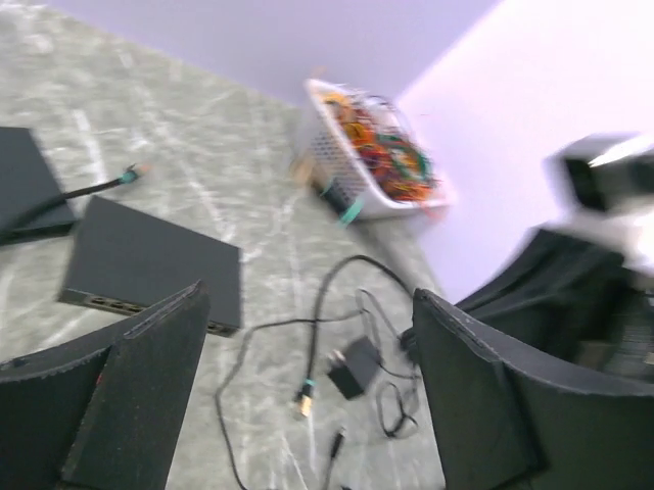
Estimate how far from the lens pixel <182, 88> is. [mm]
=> Around 583 millimeters
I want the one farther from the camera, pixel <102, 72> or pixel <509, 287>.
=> Pixel <102, 72>
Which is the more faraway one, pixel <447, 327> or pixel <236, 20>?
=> Pixel <236, 20>
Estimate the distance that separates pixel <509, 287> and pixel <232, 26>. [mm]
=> Around 581 millimeters
